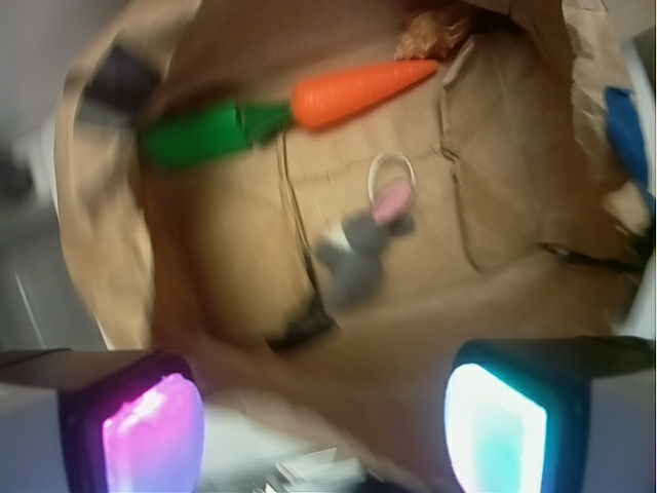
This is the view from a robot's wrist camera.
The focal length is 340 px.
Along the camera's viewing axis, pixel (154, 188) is 0.231 metres out.
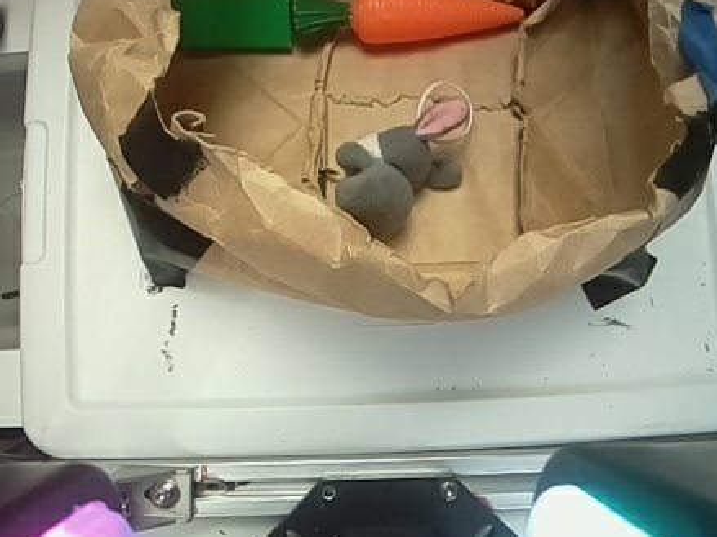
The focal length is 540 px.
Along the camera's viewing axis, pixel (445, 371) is 0.285 metres out.
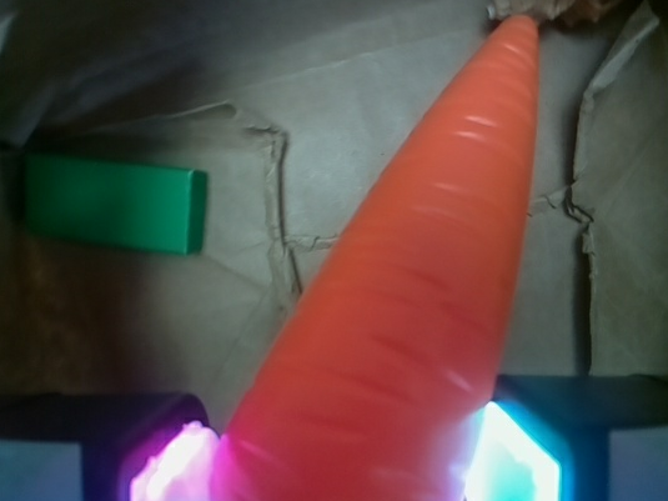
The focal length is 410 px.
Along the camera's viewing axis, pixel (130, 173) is 0.139 metres out.
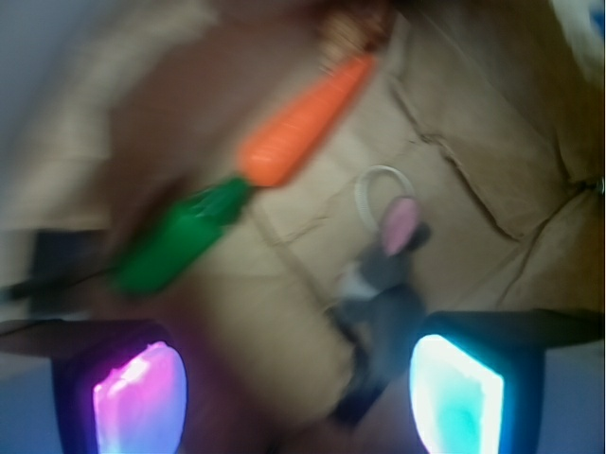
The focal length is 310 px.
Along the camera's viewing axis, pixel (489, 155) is 0.172 metres out.
